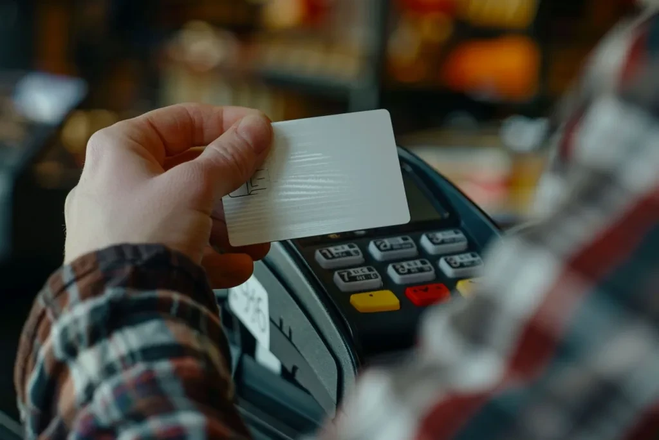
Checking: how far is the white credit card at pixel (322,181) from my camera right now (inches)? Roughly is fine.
22 inches, roughly.
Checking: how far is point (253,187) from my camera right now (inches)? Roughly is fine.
22 inches, roughly.
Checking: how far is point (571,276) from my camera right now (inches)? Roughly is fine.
15 inches, roughly.
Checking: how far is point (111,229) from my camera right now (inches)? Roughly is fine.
19 inches, roughly.
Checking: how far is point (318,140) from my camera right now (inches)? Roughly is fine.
22 inches, roughly.
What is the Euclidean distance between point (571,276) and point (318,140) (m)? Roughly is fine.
I get 0.21 metres.
